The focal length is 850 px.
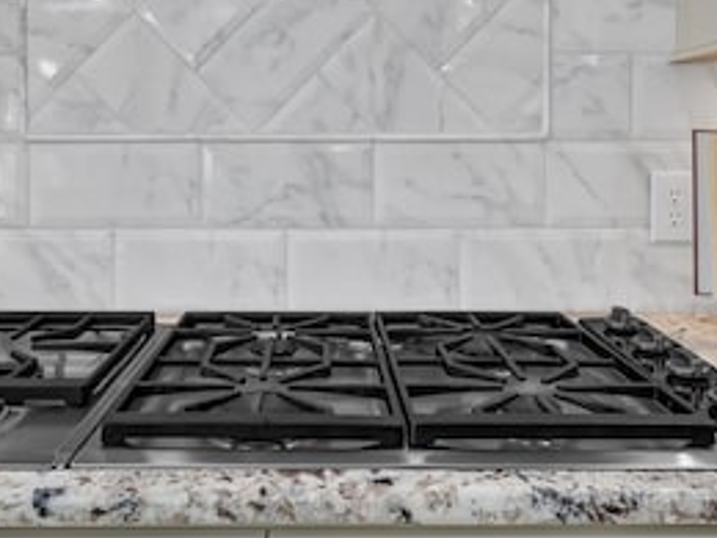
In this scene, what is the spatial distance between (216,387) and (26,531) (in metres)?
0.28

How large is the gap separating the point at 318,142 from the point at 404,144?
0.16m

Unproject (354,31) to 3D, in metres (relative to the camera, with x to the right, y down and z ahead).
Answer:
(-0.01, -0.45, 1.56)

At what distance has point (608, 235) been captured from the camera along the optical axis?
165cm

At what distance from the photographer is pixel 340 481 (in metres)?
0.90

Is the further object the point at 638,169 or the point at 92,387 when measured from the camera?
the point at 638,169

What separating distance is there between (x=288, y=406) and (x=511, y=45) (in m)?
0.87

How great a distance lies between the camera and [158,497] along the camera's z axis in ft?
2.86

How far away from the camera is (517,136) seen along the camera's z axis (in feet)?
5.26

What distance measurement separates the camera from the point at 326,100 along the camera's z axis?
1.58m

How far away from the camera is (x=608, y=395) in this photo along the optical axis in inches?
44.5

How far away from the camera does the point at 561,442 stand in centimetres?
99

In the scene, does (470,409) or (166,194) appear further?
(166,194)

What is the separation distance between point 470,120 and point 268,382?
71 cm

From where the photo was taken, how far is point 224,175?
1.59 metres

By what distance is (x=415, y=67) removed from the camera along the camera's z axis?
5.17 feet

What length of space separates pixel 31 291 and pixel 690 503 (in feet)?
3.91

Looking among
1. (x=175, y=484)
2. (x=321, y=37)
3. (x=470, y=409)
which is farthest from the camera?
(x=321, y=37)

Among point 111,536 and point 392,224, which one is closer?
point 111,536

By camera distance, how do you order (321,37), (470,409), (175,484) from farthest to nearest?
(321,37) > (470,409) > (175,484)

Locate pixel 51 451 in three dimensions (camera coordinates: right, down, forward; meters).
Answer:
(-0.33, 0.19, 0.94)

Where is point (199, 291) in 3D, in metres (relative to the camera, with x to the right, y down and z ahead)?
(-0.30, 0.04, 1.62)

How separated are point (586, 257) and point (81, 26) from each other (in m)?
1.05
